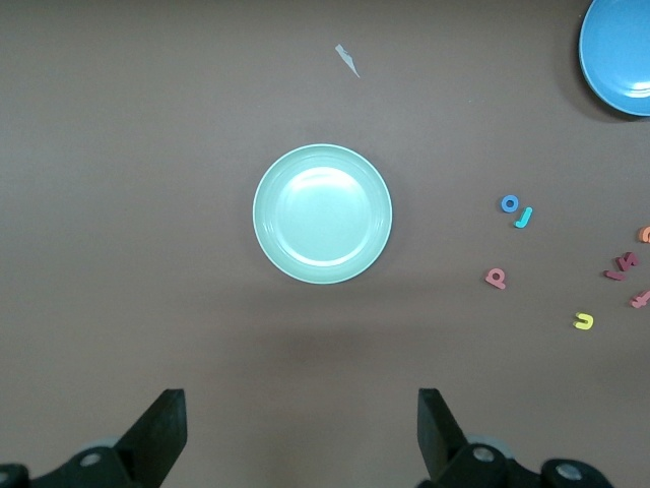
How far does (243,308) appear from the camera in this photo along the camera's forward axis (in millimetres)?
601

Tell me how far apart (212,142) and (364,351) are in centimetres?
38.5

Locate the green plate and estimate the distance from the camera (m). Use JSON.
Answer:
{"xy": [322, 214], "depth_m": 0.576}

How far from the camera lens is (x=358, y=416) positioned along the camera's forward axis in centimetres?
61.6

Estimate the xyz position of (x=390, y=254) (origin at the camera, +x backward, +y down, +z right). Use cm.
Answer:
(-58.7, 0.9, 9.3)

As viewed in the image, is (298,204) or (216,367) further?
(216,367)

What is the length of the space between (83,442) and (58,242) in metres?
0.33

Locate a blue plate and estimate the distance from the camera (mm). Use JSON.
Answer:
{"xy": [620, 51], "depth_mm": 544}

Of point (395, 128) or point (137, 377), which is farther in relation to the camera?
point (137, 377)

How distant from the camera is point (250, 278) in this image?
1.953 feet

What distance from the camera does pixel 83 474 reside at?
0.320 ft

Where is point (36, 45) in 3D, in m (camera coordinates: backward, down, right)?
(-0.563, -0.292, -0.421)

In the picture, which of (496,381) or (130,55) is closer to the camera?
(130,55)

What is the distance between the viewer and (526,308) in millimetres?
591

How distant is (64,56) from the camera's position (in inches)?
22.21

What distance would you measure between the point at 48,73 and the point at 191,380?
19.78 inches

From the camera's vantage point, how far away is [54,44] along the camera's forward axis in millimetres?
562

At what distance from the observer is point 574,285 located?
58.6 centimetres

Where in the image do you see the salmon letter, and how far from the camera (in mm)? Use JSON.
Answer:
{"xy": [496, 278], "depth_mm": 587}

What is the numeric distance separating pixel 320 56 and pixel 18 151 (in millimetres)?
469
